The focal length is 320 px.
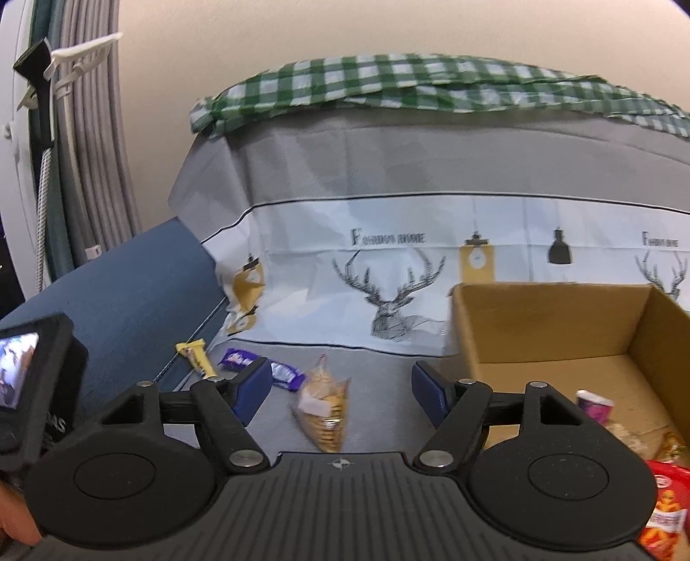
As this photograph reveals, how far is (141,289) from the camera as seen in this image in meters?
0.345

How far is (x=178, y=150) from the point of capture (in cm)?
74.4

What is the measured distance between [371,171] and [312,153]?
0.110 metres

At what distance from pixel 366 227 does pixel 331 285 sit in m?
0.117

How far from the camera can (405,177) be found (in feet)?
1.721

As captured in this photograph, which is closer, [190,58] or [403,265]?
[403,265]

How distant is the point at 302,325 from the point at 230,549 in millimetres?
458

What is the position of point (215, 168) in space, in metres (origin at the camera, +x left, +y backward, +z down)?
(0.229, -0.523, -0.219)

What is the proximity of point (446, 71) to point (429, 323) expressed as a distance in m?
0.448

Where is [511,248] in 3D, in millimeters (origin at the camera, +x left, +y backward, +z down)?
(-296, -507, -73)

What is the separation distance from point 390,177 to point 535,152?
0.280 metres

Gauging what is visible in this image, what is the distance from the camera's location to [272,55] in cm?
60.5

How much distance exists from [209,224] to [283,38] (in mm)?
496

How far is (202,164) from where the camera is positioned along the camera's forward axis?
0.529 meters

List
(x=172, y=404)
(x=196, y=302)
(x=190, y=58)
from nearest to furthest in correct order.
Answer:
(x=172, y=404) < (x=196, y=302) < (x=190, y=58)

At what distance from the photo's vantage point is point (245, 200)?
0.524 meters

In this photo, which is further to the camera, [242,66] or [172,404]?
[242,66]

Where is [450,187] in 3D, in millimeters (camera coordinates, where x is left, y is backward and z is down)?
(-185, -515, -177)

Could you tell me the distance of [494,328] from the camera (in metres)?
0.321

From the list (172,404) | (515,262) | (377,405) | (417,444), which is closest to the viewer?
(172,404)

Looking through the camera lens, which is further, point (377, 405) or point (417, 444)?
point (377, 405)

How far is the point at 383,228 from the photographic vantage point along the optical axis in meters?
0.549

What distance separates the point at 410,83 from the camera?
46.5cm
